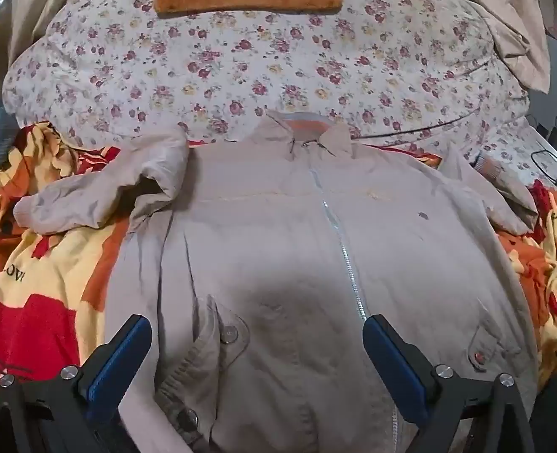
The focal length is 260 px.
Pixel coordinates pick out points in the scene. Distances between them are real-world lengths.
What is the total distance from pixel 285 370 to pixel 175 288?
112mm

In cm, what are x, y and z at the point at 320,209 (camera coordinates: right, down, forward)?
(5.0, -2.0, 30.6)

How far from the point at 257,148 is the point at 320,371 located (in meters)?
0.36

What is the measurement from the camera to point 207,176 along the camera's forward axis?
363mm

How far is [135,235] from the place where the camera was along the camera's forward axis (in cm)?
23.2

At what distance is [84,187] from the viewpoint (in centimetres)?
32.5

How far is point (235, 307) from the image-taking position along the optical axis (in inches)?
7.94

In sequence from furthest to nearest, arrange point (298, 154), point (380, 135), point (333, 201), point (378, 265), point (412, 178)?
1. point (380, 135)
2. point (298, 154)
3. point (412, 178)
4. point (333, 201)
5. point (378, 265)

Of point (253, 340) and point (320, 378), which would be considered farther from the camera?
point (253, 340)

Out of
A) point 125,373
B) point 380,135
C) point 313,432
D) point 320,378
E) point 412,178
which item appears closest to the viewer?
point 125,373

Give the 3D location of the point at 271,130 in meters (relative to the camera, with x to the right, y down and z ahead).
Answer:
(-0.011, -0.168, 0.434)

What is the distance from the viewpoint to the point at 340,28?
42.8 centimetres

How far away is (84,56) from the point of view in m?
0.39

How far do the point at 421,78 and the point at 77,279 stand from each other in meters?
0.74

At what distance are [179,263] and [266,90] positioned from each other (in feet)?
1.25

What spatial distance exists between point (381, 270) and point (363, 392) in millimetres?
120

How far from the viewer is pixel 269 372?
0.539 ft

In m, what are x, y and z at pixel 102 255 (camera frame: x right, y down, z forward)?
(-0.187, 0.028, 0.229)

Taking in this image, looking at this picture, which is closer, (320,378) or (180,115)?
(320,378)

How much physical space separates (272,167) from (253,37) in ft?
0.99

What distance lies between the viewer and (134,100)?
435mm

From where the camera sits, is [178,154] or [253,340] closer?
[253,340]

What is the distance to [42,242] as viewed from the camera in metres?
0.26
